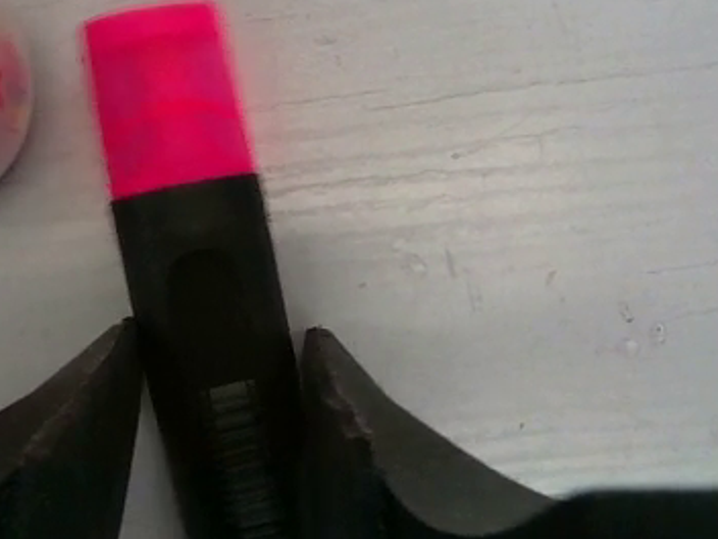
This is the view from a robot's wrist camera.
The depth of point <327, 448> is 107 millimeters.
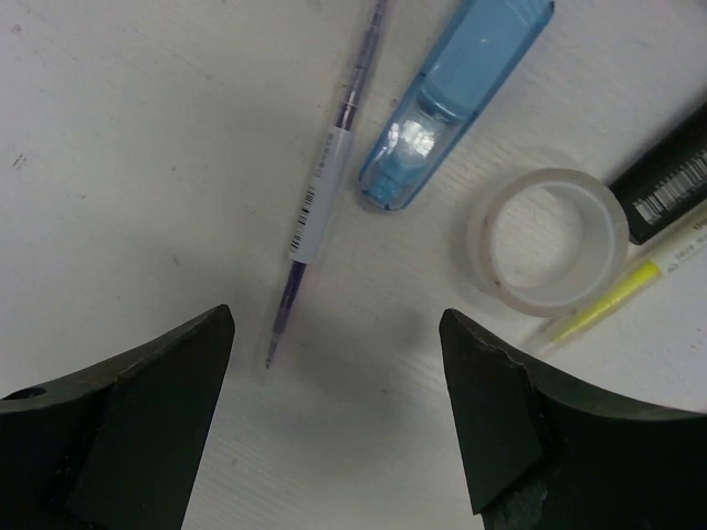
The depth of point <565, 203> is 156 millimeters.
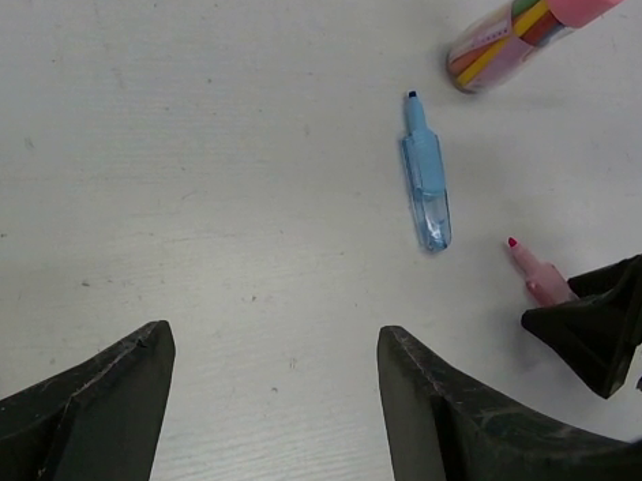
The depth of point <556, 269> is 430 millimeters.
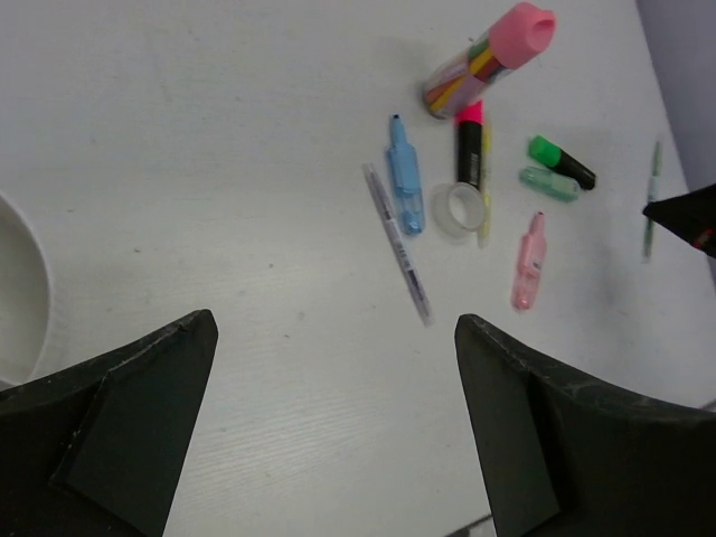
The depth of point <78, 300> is 278 millimeters.
